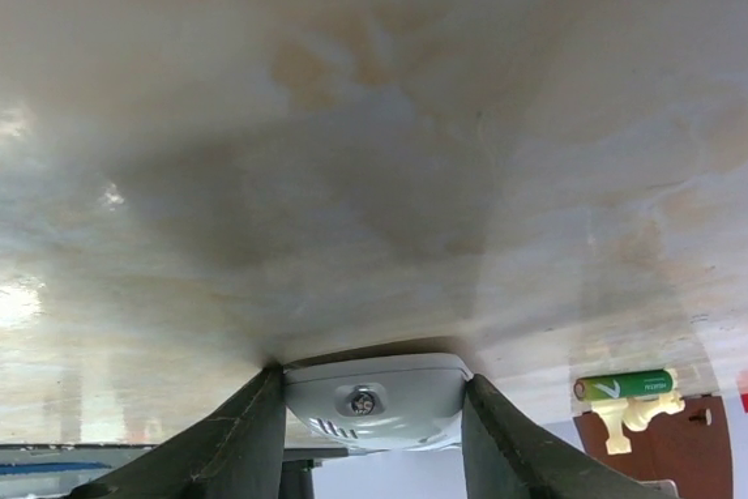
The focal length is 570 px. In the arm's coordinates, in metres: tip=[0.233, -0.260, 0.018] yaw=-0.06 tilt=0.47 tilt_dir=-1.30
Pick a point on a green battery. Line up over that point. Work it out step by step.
Green battery: at (635, 384)
Spot straight below the gripper: (369, 387)
Gap right in the image ≈ 0.118 m
Gap up in the image ≈ -0.100 m
Image right, in the arm's axes = (cos(yaw), sin(yaw)) = (cos(-0.06), sin(-0.06)) = (0.998, -0.060)
Image up, in the arm's axes = (-sin(yaw), cos(yaw)) = (0.060, 0.998)
Move = gap right × image right + gap up × image up = 0.118 × (0.998, -0.060) + (-0.100) × (0.060, 0.998) = (0.112, -0.107) m
Target = tip + move = (0.233, -0.260) + (0.112, -0.107) = (0.345, -0.367) m
Distance to move = √(0.112² + (-0.107)²) = 0.155 m
Already lined up (within 0.02 m)? 0.155 ≥ 0.02, so no
